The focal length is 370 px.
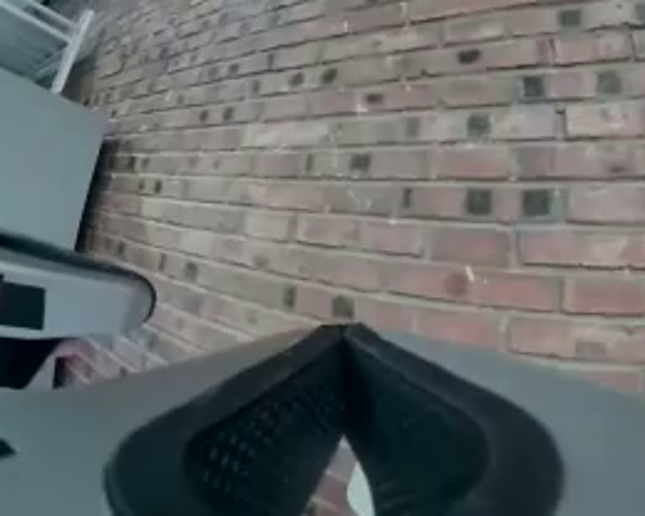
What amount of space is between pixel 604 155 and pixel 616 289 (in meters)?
0.178

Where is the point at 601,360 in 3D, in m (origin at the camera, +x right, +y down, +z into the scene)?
(0.343, 0.150, 0.419)

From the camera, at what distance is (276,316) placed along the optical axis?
675 millimetres

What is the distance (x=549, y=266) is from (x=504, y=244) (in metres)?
0.066

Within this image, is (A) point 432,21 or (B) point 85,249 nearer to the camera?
(A) point 432,21

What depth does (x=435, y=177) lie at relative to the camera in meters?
0.540

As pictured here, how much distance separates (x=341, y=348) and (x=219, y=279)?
67.6 centimetres

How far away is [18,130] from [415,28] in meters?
0.951

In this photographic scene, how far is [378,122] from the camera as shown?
59.3cm

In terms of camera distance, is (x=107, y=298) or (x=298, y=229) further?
(x=298, y=229)

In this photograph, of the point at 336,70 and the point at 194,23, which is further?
the point at 194,23

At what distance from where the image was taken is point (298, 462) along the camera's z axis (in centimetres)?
10.0

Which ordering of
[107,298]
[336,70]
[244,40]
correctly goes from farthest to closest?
[244,40]
[336,70]
[107,298]

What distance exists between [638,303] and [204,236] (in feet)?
2.482

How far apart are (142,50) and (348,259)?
1.031 metres

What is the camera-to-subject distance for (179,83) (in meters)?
0.902

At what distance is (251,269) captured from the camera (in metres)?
0.711

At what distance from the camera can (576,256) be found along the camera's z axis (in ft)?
1.437

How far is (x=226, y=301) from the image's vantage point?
73.6 centimetres

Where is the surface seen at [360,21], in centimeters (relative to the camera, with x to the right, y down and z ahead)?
(7.3, -45.4, 62.2)

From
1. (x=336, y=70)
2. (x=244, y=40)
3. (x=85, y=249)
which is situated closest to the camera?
(x=336, y=70)

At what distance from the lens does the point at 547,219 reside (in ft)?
1.501

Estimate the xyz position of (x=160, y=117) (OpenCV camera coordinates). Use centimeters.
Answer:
(-45.0, -36.0, 92.7)
